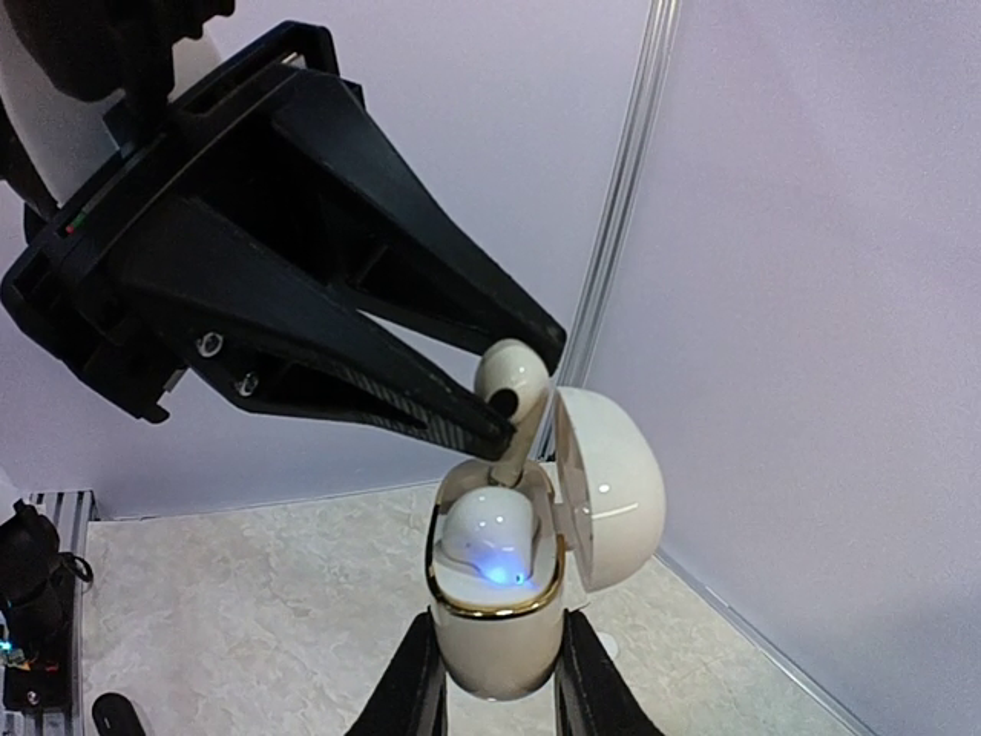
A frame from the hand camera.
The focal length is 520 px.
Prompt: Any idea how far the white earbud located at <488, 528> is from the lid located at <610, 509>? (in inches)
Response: About 0.7 inches

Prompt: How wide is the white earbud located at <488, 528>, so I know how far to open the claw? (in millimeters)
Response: About 14 millimeters

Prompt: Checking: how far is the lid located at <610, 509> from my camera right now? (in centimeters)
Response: About 7.2 centimeters

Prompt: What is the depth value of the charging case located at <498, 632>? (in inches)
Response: About 2.7 inches

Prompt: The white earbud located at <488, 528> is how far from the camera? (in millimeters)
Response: About 74 millimeters

